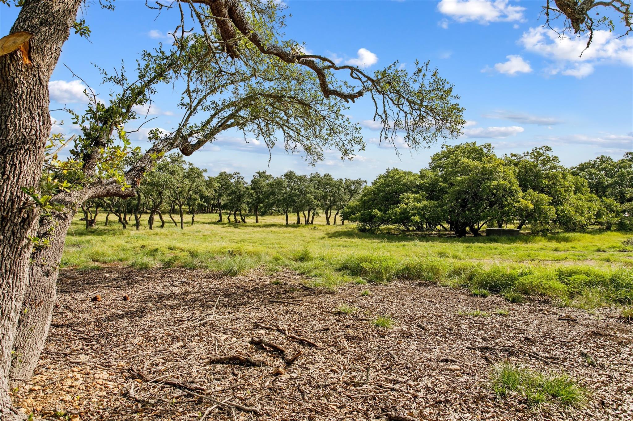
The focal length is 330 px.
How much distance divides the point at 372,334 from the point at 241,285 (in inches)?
143

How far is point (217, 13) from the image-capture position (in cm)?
550

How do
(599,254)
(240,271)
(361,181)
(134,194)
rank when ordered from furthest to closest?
(361,181), (599,254), (240,271), (134,194)

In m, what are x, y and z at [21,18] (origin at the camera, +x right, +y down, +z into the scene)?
(-2.50, -1.63, 2.82)

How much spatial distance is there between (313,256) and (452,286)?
4573 millimetres

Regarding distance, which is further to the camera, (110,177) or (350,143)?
(350,143)

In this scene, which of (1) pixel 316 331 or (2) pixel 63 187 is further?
(1) pixel 316 331

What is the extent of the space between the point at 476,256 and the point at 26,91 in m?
15.3

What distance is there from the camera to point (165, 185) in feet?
92.5

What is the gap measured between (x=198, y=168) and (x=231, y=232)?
7980mm

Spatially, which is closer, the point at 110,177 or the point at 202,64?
the point at 110,177

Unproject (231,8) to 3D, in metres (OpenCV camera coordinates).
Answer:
(-1.43, -3.38, 5.59)

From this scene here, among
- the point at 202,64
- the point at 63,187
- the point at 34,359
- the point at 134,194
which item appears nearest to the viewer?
the point at 63,187

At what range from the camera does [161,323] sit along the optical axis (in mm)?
4988

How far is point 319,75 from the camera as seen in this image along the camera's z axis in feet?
22.6

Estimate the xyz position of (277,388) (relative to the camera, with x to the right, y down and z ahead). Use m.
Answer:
(-0.39, 1.80, 3.37)

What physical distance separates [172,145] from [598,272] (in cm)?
923

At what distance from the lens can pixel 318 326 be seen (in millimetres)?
4945

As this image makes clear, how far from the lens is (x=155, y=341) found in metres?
4.38

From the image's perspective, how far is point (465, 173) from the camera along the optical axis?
26.9 meters

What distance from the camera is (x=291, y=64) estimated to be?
7531mm

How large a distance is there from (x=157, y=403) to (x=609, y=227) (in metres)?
33.2

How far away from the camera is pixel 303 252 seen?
433 inches
